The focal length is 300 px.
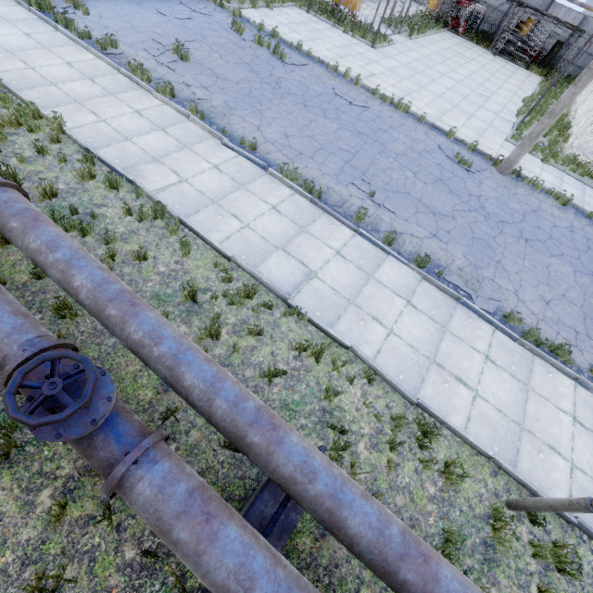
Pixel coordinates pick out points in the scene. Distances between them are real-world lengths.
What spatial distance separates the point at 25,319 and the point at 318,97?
1236 centimetres

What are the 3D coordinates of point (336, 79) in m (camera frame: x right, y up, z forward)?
(1.82, 9.82, 13.40)

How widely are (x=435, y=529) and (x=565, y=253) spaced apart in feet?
32.4

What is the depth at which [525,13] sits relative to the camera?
25500mm

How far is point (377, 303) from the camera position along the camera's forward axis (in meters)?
6.55

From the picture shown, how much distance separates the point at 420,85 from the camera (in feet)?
51.7

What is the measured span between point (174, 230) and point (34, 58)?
26.0 feet

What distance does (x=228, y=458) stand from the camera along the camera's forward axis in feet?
13.9

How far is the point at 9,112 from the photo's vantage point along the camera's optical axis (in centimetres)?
661

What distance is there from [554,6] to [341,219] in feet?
117

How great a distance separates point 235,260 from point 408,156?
27.5ft

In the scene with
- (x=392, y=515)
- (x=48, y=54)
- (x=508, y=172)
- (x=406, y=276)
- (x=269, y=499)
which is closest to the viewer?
(x=392, y=515)

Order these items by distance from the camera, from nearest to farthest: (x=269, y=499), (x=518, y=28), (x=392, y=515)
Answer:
1. (x=392, y=515)
2. (x=269, y=499)
3. (x=518, y=28)

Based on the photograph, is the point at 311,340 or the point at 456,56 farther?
the point at 456,56

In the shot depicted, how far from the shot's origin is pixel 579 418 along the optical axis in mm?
6125

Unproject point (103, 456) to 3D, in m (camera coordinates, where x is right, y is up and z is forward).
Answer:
(-1.90, -1.57, 2.92)

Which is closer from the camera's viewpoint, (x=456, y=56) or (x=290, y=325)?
(x=290, y=325)

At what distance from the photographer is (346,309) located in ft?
20.5

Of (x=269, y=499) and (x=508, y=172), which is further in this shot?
(x=508, y=172)

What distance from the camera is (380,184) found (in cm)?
930

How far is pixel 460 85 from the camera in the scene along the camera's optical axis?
1753 cm

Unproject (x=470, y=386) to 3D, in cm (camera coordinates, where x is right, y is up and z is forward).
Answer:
(345, -179, 588)

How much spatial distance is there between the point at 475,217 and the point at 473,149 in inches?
188
